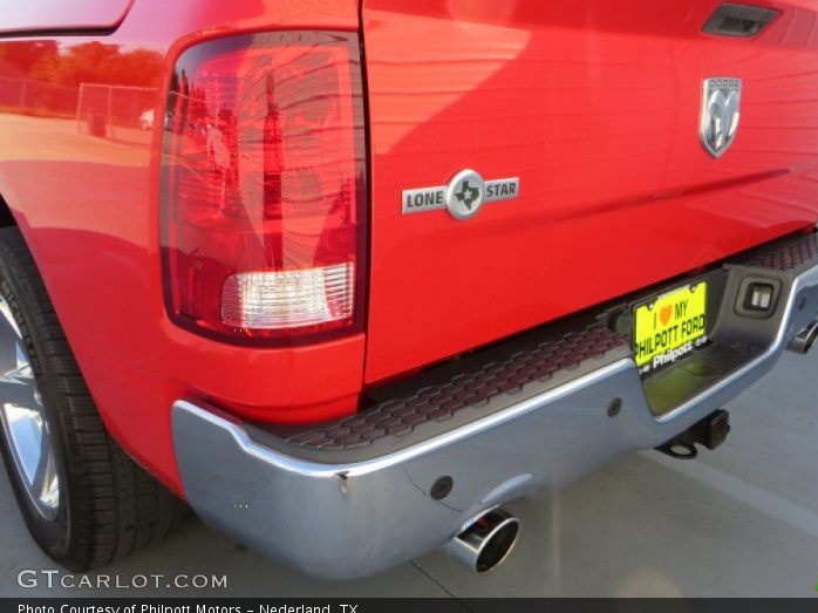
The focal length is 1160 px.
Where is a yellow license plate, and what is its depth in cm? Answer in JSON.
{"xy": [670, 326], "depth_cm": 260.1}
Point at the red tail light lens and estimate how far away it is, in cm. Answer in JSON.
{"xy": [266, 189], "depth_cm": 179.6}
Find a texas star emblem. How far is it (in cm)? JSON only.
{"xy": [459, 195], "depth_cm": 193.2}
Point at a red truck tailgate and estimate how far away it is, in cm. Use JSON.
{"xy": [577, 129], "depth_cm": 211.7}
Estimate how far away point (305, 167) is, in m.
1.807
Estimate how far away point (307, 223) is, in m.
1.828
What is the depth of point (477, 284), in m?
2.045
